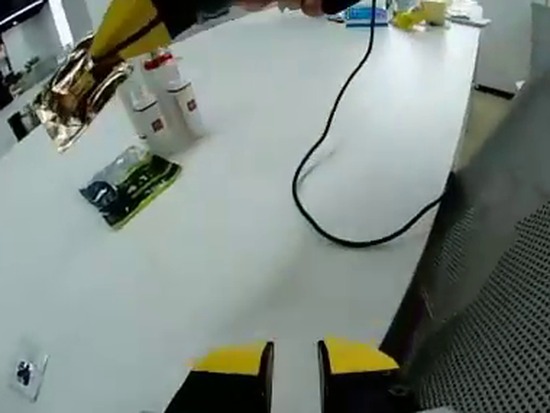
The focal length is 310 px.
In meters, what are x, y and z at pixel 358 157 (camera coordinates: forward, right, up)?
(0.320, 0.090, 0.053)

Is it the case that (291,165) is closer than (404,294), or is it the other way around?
(404,294)

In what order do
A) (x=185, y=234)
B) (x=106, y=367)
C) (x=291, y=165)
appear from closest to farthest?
(x=106, y=367)
(x=185, y=234)
(x=291, y=165)

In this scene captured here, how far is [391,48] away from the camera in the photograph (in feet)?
1.943

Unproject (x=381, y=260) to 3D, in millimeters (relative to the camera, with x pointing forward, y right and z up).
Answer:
(223, 81, -42)

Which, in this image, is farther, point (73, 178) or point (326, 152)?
point (73, 178)

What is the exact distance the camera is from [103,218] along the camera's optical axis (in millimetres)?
329

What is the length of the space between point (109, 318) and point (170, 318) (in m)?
0.064

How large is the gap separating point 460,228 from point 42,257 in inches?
17.88

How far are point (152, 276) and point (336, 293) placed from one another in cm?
15.9

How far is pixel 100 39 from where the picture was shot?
13.3 cm

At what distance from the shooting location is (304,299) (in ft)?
0.700

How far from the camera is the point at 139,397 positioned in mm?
172

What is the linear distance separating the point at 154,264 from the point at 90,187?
0.712ft

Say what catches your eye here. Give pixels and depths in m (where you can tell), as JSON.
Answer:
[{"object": "upright bottles", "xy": [167, 103], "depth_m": 0.370}, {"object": "black cable", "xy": [295, 177]}, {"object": "gold foil sachet", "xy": [80, 92], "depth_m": 0.137}, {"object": "white desk", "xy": [251, 239], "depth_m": 0.264}]

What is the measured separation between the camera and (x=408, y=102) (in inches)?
15.43

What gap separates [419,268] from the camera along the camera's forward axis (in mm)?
210

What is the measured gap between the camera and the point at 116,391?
17.6cm
